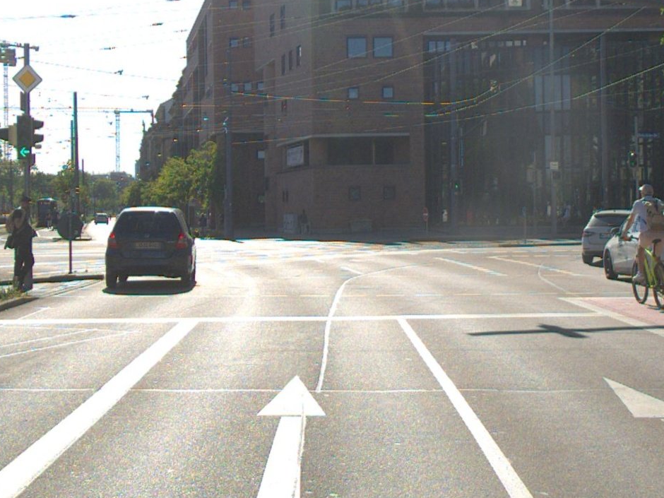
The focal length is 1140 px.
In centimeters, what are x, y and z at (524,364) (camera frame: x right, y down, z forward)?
(189, 108, 1115)

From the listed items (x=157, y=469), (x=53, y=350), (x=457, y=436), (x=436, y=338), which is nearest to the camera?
(x=157, y=469)

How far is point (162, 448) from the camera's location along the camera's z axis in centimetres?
736

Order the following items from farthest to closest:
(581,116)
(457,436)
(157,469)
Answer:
(581,116)
(457,436)
(157,469)

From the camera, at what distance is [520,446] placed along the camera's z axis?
739 centimetres

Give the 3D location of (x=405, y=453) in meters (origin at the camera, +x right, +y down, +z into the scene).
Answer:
(0.46, 1.22, 7.16)

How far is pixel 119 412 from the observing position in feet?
28.3

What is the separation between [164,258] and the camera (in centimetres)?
2168

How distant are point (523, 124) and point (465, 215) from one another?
7.05 m

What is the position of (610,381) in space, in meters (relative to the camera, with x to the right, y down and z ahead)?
(2.48, 1.12, 10.13)

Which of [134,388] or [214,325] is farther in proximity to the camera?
[214,325]

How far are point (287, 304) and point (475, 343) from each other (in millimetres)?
5695

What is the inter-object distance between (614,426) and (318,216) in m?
71.0

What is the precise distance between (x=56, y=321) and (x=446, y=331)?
5313 mm

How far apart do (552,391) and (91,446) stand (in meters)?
4.01

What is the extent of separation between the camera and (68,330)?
14412 millimetres

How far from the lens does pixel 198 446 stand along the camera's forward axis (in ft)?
24.3

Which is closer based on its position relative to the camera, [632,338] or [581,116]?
[632,338]

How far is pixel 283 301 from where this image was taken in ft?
60.9

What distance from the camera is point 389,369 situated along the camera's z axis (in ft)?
35.9

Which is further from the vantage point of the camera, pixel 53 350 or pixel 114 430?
pixel 53 350

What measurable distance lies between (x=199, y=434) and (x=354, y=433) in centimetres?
106

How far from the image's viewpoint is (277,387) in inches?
390
